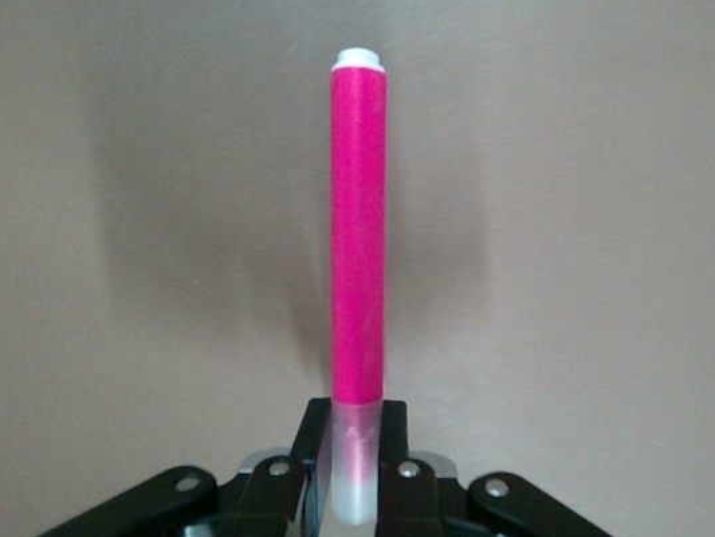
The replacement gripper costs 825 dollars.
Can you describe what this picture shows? A black gripper holds a bright pink marker upright in front of a plain greyish-beige surface.
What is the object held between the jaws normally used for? Drawing or writing
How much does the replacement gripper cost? 825 dollars
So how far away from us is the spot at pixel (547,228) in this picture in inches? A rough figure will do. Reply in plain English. From the look of it, the spot at pixel (547,228) is 7 inches from the camera.
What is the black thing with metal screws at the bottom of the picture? A robot gripper
